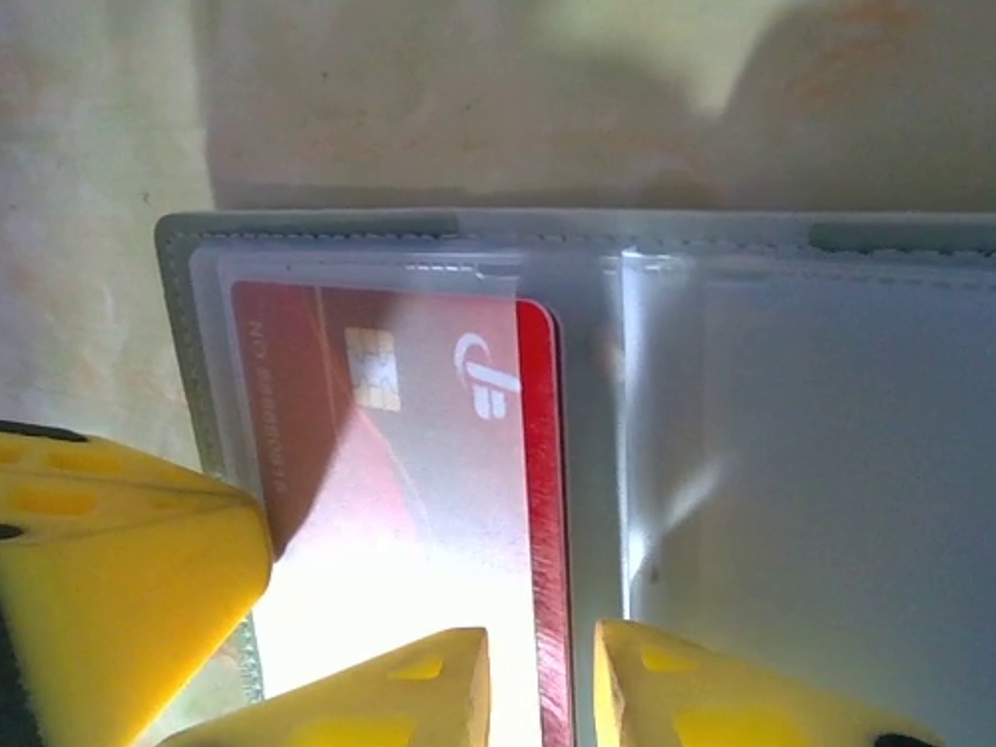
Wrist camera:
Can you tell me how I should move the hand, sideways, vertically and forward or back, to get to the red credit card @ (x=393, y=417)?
19 millimeters left, 22 millimeters up and 20 millimeters forward
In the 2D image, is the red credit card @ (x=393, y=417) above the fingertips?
yes
